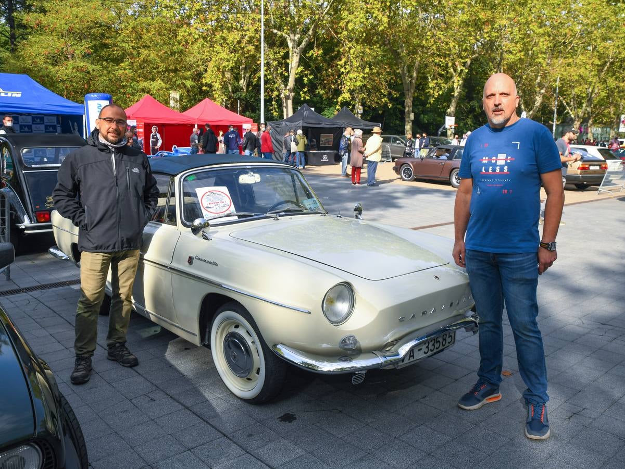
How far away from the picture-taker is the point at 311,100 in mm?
44203

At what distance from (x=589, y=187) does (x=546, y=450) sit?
1928 centimetres

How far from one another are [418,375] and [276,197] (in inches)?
72.9

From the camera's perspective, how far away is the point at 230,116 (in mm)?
26289

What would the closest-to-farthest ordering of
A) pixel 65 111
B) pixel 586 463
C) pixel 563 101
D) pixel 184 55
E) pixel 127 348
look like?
pixel 586 463 < pixel 127 348 < pixel 65 111 < pixel 184 55 < pixel 563 101

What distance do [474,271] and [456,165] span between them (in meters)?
16.2

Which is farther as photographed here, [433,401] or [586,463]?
[433,401]

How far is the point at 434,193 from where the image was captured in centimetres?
1687

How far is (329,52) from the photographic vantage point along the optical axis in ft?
142

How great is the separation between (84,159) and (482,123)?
50.6 meters

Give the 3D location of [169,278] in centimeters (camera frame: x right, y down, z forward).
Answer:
(-109, 33, 428)

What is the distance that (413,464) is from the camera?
3.05 m

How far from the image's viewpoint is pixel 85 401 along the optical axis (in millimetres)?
3814

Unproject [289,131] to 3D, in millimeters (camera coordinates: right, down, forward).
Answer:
(-969, -4418, 24078)

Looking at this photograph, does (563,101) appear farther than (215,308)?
Yes

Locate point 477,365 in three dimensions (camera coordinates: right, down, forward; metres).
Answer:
(1.32, 1.04, 4.45)

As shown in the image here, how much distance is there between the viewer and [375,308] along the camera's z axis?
10.7 ft

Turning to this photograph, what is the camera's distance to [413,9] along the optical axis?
34.4 metres

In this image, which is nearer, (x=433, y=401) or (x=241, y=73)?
(x=433, y=401)

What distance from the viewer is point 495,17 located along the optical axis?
34949mm

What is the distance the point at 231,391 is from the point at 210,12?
3020 centimetres

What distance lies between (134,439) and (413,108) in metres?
49.6

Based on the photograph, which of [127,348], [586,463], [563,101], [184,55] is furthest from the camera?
[563,101]
